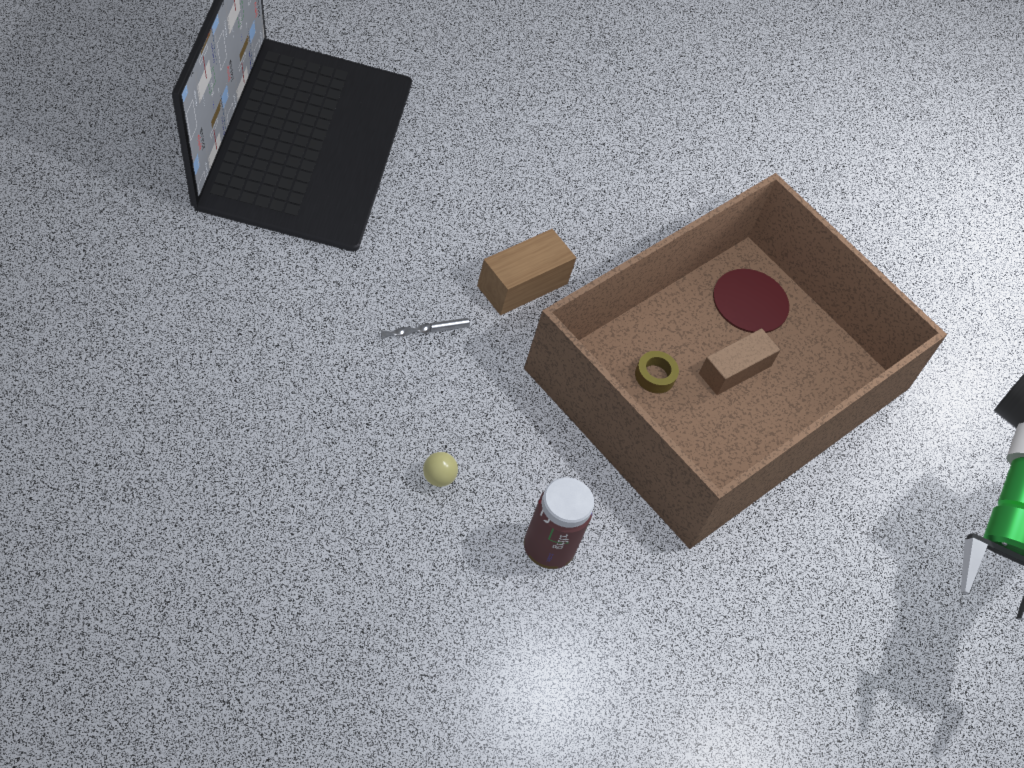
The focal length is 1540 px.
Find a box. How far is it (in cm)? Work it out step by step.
Pixel: (739, 361)
Endpoints: (704, 380), (773, 343)
Size in pixels = √((773 − 704)² + (380 − 343)²) = 78 px
Physical size ≈ 9.9 cm
Depth = focal length × physical size / size in pixels = 1540 × 9.9 / 78 = 195.5 cm
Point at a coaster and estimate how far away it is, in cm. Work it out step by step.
Pixel: (751, 300)
Endpoints: (716, 283), (786, 318)
Size in pixels = √((786 − 716)² + (318 − 283)²) = 78 px
Physical size ≈ 10.0 cm
Depth = focal length × physical size / size in pixels = 1540 × 10.0 / 78 = 197.4 cm
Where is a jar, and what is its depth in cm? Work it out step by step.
Pixel: (559, 523)
Endpoints: (534, 512), (583, 534)
Size in pixels = √((583 − 534)² + (534 − 512)²) = 54 px
Physical size ≈ 5.8 cm
Depth = focal length × physical size / size in pixels = 1540 × 5.8 / 54 = 165.4 cm
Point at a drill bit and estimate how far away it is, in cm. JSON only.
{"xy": [428, 328], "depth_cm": 186.7}
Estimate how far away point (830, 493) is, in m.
1.847
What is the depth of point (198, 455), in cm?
172.4
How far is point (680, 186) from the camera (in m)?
2.081
